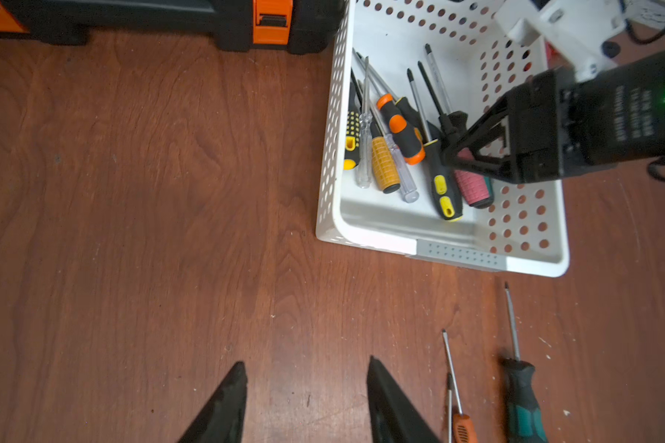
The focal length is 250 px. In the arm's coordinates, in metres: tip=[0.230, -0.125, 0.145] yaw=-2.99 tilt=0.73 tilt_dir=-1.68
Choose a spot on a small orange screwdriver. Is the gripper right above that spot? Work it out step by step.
Small orange screwdriver: at (463, 428)
Going straight down, the gripper lands at: (272, 322)
Offset right in the image ≈ 0.178 m
Offset up in the image ≈ -0.093 m
Image right, in the arm's axes = (cos(yaw), sin(yaw)) = (cos(-2.99), sin(-2.99)) = (-0.989, -0.151)
Image up, in the arm's axes = (-sin(yaw), cos(yaw)) = (0.151, -0.989)
Move = offset right · image right + offset up · image up = 0.178 · (-0.989, -0.151) + (-0.093) · (0.151, -0.989) = (-0.190, 0.065) m
Goal = tip + move = (0.230, -0.125) + (-0.190, 0.065) = (0.040, -0.060) m
Length of the move = √((-0.190)² + 0.065²) = 0.201 m
Lined up (within 0.02 m)? 0.201 ≥ 0.02, so no
